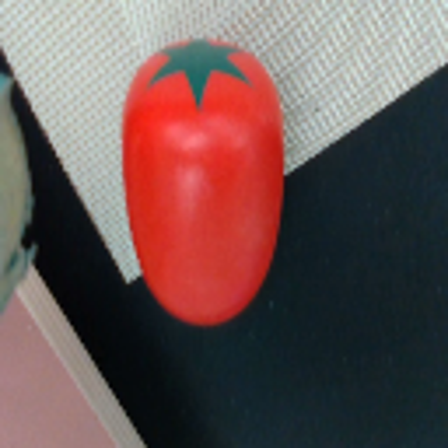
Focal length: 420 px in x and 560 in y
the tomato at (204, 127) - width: 4.3 centimeters
